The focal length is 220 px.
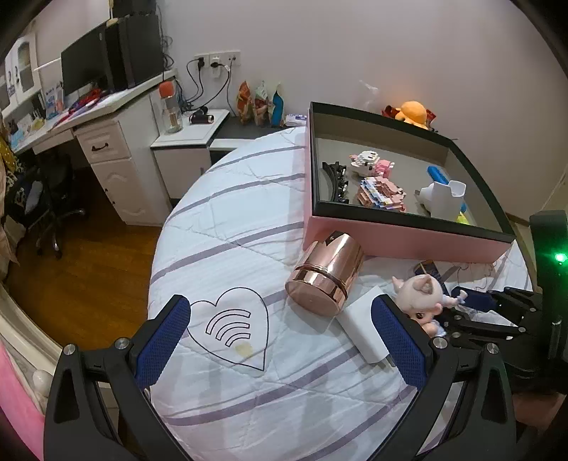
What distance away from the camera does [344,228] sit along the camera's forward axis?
17.2cm

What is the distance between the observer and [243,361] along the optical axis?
0.14 meters

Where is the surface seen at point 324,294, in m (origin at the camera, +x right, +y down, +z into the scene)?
(0.030, 0.040, 0.138)

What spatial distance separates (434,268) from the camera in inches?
7.02

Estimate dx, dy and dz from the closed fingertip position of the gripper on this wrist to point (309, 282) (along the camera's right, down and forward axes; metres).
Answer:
(0.020, -0.003, 0.009)

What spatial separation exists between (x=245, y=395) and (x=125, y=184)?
1.07m

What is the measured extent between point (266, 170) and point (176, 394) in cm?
25.7

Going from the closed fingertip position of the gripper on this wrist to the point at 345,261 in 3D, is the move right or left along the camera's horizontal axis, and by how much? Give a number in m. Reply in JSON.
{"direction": "right", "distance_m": 0.048}

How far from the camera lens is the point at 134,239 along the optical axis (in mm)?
1051

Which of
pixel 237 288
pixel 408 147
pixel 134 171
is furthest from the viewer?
pixel 134 171

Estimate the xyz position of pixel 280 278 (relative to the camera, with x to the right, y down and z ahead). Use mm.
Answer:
(2, 37, 180)

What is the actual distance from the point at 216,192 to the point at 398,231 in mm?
194

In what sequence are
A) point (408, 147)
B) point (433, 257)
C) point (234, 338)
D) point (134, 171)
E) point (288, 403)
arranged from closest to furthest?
point (288, 403)
point (234, 338)
point (433, 257)
point (408, 147)
point (134, 171)

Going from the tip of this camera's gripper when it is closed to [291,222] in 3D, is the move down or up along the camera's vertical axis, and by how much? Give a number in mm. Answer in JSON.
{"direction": "up", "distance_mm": 46}

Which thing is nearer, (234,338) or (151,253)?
(234,338)

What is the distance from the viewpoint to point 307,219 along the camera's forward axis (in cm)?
17.7

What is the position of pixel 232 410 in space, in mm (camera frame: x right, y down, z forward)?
(-32, 123, 113)

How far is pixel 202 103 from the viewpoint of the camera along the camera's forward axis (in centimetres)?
103.6

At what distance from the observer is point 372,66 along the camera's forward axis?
2.583 ft

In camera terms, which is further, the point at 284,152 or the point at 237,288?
the point at 284,152

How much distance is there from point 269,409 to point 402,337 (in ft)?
0.35

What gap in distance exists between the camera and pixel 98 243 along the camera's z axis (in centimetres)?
101.3

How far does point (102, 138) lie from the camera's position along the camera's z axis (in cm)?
62.2

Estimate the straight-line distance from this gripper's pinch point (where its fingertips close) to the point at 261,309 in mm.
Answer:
42

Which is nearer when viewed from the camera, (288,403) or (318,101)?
(288,403)

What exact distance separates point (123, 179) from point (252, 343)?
1.04m

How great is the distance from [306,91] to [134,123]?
2.784ft
